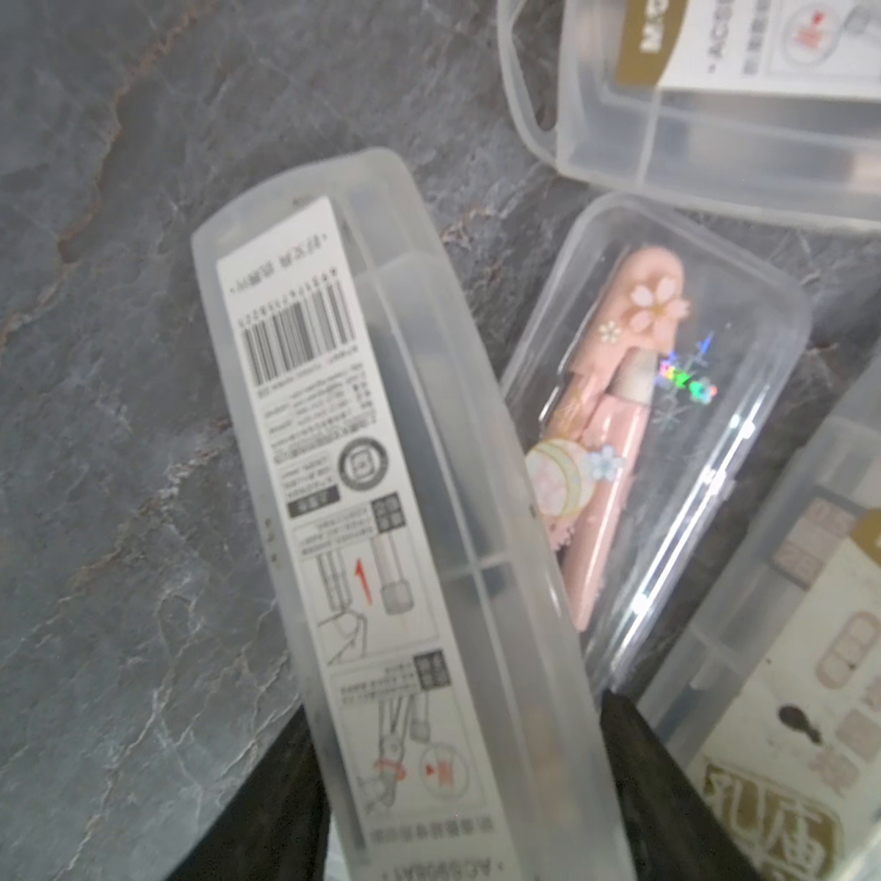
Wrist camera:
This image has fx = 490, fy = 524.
- distance left right from fingers to the white label seen at (x=421, y=775)? Give it in millimeters.
- 7 mm to the left
